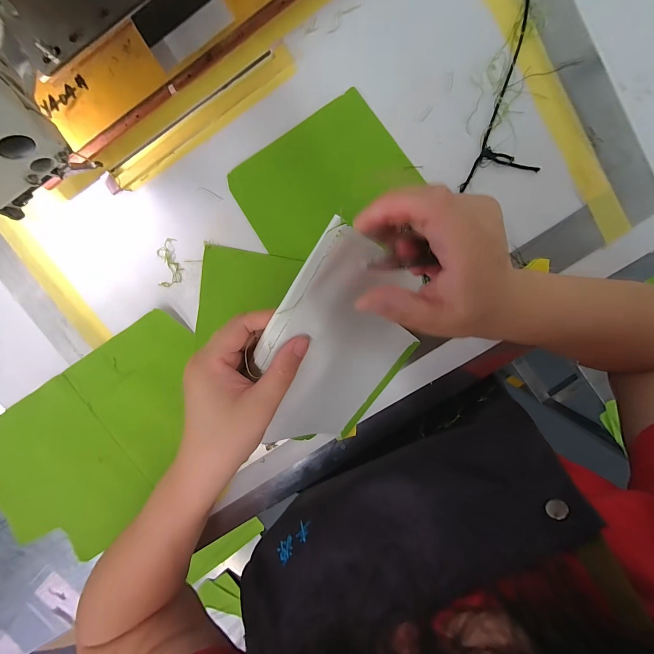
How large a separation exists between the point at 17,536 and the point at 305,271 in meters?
0.42

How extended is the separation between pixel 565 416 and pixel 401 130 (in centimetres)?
96.5

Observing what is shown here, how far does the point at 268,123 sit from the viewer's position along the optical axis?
268mm

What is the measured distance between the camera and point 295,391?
234mm

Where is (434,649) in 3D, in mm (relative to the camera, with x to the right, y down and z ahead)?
(64, 192, 183)

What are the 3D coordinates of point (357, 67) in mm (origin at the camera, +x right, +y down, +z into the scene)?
(25, -218, 259)

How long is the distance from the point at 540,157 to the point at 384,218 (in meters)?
0.21

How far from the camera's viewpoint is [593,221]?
0.28 m

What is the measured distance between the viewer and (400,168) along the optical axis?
26.6 cm

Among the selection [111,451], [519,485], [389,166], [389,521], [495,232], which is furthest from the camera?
[111,451]

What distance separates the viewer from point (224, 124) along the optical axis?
0.27 metres

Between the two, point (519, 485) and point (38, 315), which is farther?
point (38, 315)

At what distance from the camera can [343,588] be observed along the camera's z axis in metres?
0.21

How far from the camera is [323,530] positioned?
24.4 centimetres

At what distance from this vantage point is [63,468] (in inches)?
12.39

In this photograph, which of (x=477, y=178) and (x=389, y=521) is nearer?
(x=389, y=521)

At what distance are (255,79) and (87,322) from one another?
266 mm

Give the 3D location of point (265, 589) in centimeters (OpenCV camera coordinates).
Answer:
(-4.8, 20.4, 24.0)

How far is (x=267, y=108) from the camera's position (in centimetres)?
26.5

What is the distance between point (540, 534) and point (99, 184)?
0.43 meters

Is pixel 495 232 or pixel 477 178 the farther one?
pixel 477 178

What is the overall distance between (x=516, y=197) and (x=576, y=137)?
0.217 ft

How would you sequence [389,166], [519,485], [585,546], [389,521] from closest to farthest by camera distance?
1. [585,546]
2. [519,485]
3. [389,521]
4. [389,166]
